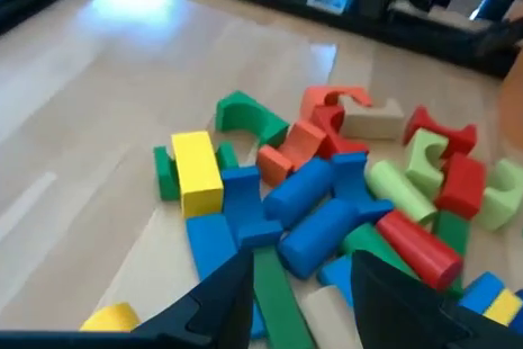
> To set a cup down right next to the small block at pixel (x=483, y=292), which side of the image should it go on, left or right?
Right
> If a cloth were dragged sideways across the view toward the left, which would be the final one it met, the yellow block at pixel (x=200, y=178) or the pale green block at pixel (x=389, y=185)?
The yellow block
> If the photo were rotated 90 degrees clockwise, which would be further right: the small block at pixel (x=483, y=292) or the pale green block at pixel (x=389, y=185)?
The pale green block
> Suppose the picture is mirrored top-to-bottom. Is the small block at pixel (x=483, y=292) then to the left or right of the yellow block at pixel (x=200, y=178)?
Right
